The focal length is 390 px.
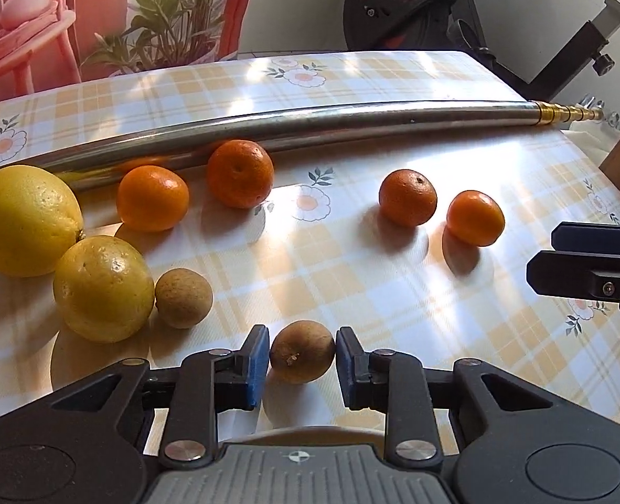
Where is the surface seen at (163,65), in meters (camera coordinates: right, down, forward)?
(-0.301, -0.384, 0.705)

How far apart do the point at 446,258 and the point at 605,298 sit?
12.5 centimetres

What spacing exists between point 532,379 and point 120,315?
0.222 meters

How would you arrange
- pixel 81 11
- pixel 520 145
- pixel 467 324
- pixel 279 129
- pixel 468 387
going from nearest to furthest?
pixel 468 387, pixel 467 324, pixel 279 129, pixel 520 145, pixel 81 11

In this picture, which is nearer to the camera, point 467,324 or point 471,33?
point 467,324

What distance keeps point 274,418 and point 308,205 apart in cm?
13.1

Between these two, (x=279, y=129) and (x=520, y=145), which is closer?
(x=279, y=129)

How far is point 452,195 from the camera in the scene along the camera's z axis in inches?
11.02

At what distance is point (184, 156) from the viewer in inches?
8.60

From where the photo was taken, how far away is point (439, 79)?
41.6 centimetres

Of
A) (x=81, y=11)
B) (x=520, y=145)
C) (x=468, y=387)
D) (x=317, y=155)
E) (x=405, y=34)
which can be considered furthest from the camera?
(x=405, y=34)

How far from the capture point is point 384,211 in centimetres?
24.2

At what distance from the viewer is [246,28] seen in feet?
3.979

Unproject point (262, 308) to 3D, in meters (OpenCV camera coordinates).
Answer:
(-0.023, 0.028, 0.193)

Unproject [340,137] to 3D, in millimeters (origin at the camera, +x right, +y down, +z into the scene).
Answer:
(22, -81, 272)

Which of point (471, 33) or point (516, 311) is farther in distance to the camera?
point (471, 33)

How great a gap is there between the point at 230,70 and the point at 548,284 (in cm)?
31.2

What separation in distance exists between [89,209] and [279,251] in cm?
11.4

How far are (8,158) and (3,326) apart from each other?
0.444ft

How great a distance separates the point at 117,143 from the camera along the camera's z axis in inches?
7.82

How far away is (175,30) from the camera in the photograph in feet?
2.203

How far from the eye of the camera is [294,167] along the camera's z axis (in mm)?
260

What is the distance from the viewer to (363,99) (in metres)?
0.338
